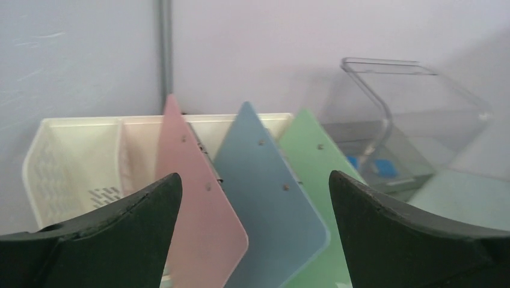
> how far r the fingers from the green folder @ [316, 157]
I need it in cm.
20.7 cm.
